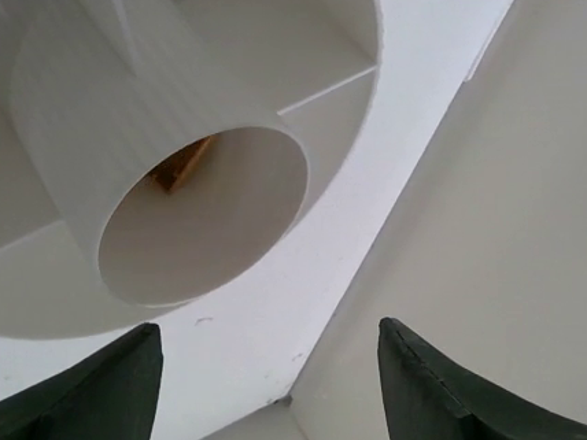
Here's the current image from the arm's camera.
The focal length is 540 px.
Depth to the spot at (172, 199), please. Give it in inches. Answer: 7.0
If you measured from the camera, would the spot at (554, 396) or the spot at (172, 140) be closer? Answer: spot at (172, 140)
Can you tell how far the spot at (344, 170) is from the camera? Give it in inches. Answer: 15.6
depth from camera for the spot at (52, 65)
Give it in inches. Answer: 5.4
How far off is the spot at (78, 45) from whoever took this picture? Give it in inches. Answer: 5.3
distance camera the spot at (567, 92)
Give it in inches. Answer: 15.1
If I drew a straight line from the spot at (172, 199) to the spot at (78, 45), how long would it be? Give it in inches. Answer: 2.3
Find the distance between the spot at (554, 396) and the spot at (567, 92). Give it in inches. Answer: 9.4
